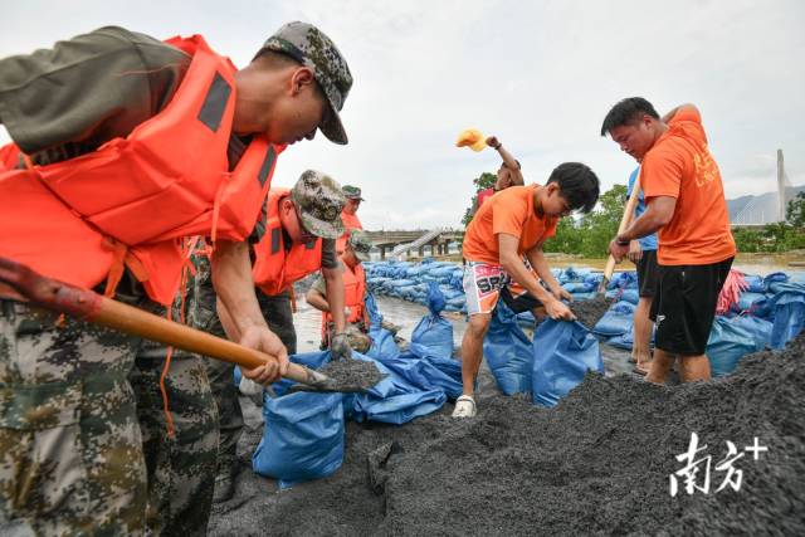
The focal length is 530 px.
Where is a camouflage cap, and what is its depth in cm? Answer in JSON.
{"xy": [321, 68], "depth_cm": 117.3}
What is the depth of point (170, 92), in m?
1.040
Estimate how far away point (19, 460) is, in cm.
91.9
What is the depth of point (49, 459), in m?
0.935
